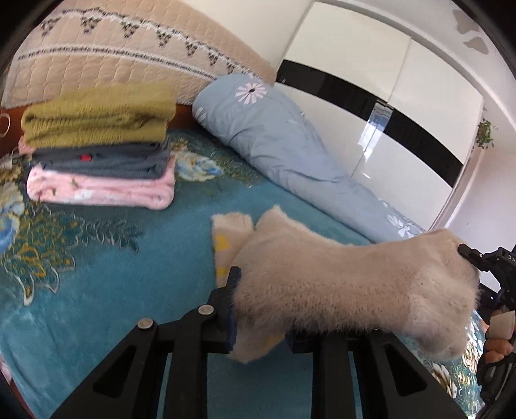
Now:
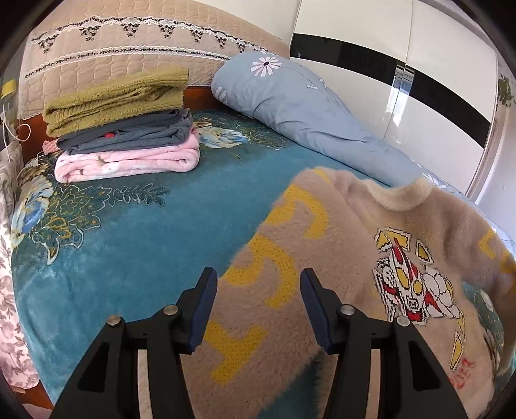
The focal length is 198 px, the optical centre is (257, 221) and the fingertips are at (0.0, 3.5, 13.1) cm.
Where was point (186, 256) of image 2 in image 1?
[163, 315]
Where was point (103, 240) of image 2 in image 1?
[79, 287]
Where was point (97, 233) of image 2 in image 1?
[73, 278]
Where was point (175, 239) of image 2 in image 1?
[151, 295]
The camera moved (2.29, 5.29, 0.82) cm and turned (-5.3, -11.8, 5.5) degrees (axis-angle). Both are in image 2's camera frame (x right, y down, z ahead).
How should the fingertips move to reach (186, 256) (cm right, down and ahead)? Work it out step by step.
Match in image 1: (163, 315)
Lens distortion: too large to triangulate
Depth by eye ≈ 19.5 cm
Right of the camera ≈ -7.5 cm
Down from the camera ≈ 3.7 cm
Offset = (right, down, depth) − fingertips = (-7.5, 3.7, 19.5) − (0.0, 3.5, 13.1) = (-7.5, 0.2, 6.4) cm
Between the fingers? no
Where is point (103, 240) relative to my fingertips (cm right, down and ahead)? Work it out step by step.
Match in image 1: (79, 287)
Lens distortion: too large to triangulate
Depth by eye ≈ 17.7 cm
Right of the camera ≈ -17.9 cm
Down from the camera ≈ 2.2 cm
Offset = (right, down, depth) − fingertips = (-17.9, 2.2, 17.7) − (0.0, 3.5, 13.1) = (-17.9, -1.3, 4.6) cm
Between the fingers? no
